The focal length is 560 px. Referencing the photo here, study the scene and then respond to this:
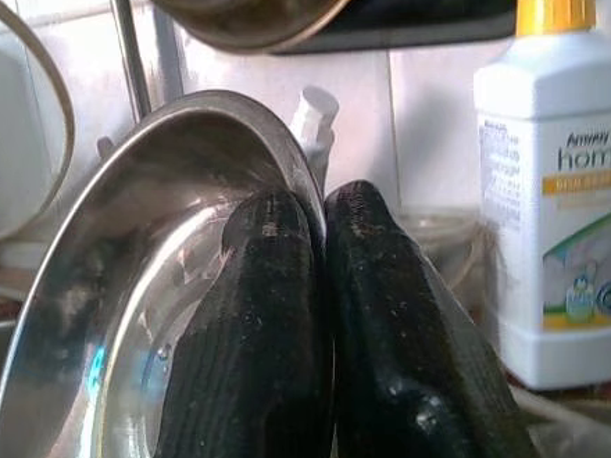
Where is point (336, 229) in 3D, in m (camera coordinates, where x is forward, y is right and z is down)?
(0.085, 0.005, 0.000)

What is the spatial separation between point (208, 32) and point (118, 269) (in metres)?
0.266

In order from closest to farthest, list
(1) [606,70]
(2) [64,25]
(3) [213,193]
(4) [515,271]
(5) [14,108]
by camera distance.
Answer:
(3) [213,193] → (1) [606,70] → (4) [515,271] → (2) [64,25] → (5) [14,108]

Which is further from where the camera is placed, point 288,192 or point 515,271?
point 515,271

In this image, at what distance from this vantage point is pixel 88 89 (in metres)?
0.526

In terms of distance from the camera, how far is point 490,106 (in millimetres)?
331

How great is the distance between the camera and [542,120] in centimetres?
29.4

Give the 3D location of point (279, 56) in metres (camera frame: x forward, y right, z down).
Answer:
(0.439, -0.021, -0.138)

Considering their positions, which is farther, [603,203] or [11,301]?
[11,301]

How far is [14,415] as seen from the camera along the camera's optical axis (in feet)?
0.603

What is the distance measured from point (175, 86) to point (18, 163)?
0.773 feet

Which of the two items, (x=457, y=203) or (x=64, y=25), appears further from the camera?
(x=64, y=25)

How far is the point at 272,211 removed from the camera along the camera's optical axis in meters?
0.088

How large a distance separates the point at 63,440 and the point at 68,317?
4.1cm

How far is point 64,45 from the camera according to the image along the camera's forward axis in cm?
52.1

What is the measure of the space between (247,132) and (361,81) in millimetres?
315

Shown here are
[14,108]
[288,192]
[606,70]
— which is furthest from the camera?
[14,108]

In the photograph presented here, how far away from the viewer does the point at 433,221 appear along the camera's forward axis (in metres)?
0.390

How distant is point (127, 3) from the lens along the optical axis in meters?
0.445

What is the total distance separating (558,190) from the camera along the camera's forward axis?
304mm

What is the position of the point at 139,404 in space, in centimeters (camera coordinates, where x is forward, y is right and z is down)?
(18.8, -5.5, 5.8)

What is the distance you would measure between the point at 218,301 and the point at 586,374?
1.061ft

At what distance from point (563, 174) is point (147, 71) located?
35.1cm
